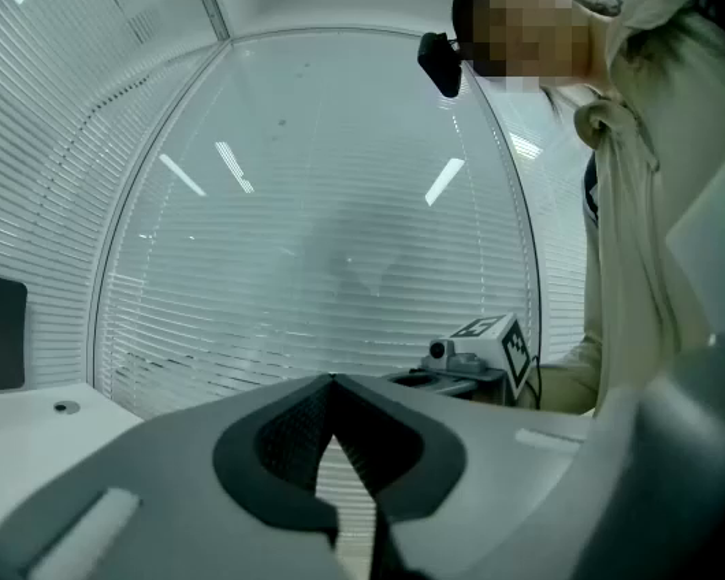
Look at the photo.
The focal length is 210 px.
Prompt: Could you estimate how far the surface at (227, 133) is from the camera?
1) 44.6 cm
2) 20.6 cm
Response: 1) 44.6 cm

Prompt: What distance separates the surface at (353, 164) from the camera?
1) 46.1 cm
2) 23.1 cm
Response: 1) 46.1 cm

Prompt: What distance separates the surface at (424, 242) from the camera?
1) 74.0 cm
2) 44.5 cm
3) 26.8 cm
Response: 2) 44.5 cm

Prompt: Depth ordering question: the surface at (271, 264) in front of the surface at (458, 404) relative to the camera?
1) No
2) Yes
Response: 1) No

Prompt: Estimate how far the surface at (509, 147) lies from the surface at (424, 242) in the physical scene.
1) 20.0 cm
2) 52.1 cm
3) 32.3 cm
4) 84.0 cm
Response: 2) 52.1 cm

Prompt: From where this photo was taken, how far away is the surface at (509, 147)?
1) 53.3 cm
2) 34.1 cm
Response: 1) 53.3 cm

